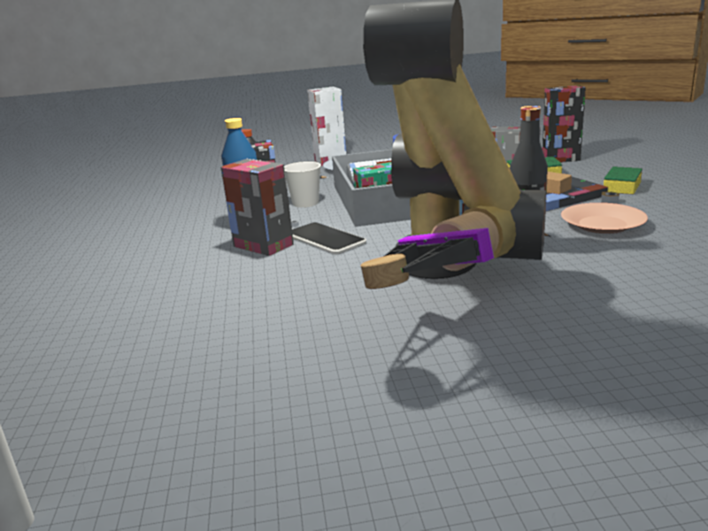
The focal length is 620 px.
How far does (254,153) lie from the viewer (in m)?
1.20

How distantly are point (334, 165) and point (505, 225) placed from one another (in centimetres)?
64.4

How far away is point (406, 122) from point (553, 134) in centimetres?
77.0

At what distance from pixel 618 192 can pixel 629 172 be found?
0.205ft

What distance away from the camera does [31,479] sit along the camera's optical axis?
0.60 m

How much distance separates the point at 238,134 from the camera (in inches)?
46.34

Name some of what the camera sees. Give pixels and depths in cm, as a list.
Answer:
- box [257,206]: 107.0 cm
- plate [604,217]: 114.4 cm
- phone [327,238]: 113.7 cm

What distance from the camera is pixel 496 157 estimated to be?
2.753ft

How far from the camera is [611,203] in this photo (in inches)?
47.80

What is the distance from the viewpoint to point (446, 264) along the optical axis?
73.0 cm

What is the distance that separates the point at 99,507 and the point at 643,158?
4.633 ft

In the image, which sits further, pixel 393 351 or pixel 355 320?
pixel 355 320

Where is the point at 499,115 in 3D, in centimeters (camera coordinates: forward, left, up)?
(215.9, -50.7, 52.3)

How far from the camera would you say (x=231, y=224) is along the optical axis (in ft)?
3.73

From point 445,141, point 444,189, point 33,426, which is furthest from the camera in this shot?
point 444,189

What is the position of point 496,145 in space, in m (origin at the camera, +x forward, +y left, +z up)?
(0.842, -0.193, 0.163)

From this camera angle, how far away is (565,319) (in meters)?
0.81

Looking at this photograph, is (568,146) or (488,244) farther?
(568,146)
